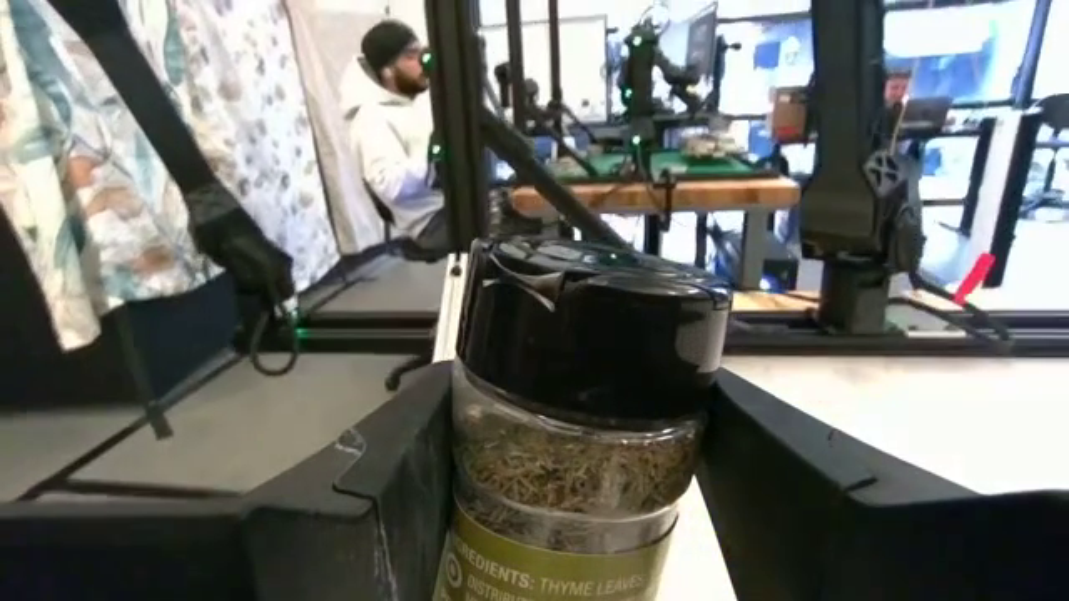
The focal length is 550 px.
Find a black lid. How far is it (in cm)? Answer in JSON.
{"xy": [595, 319], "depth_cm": 7.8}
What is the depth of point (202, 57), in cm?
183.8
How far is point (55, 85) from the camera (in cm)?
161.3
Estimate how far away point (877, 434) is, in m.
0.414
